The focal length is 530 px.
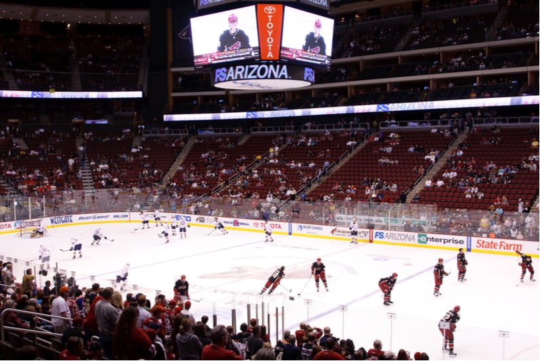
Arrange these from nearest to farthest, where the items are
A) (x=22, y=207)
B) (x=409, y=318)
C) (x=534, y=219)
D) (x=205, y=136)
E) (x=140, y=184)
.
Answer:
(x=409, y=318) < (x=534, y=219) < (x=22, y=207) < (x=140, y=184) < (x=205, y=136)

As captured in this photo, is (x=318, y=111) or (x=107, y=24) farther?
(x=107, y=24)

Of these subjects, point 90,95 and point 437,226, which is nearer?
point 437,226

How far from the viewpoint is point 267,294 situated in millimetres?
15508

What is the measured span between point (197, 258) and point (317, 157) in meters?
15.6

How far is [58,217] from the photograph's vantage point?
3120 cm

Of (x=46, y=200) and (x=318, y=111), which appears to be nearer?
(x=46, y=200)

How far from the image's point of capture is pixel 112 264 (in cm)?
2009

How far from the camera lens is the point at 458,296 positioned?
50.5 feet

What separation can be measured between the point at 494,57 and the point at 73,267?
27.3 meters

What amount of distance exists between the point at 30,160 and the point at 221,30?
24.1 metres

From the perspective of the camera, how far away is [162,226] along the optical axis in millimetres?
31562

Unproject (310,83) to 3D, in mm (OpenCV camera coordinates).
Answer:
(1577, -3796, 20766)

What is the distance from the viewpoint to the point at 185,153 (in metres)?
41.7

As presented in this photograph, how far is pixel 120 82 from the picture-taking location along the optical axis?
144 ft

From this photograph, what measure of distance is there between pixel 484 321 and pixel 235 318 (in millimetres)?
6419

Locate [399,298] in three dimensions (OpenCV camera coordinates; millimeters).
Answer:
(3737, 3403, 15281)

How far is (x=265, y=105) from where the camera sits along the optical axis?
132ft

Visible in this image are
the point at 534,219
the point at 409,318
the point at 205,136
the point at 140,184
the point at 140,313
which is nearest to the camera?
the point at 140,313

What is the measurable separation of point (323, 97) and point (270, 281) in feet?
84.4

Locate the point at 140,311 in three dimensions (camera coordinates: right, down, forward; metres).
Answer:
(-1.87, 1.89, 7.59)

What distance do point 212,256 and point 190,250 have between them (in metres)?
1.94

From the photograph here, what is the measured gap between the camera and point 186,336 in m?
5.81
